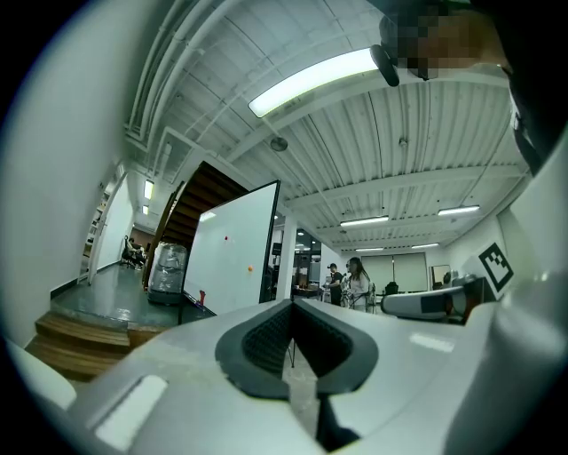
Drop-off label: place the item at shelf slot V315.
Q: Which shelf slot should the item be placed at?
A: Slot V315
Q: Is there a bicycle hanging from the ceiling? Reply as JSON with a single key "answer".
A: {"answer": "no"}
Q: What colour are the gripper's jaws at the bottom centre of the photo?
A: Black or dark grey
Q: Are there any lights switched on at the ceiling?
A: Yes, several ceiling lights are on.
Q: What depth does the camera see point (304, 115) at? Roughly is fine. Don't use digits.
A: four feet
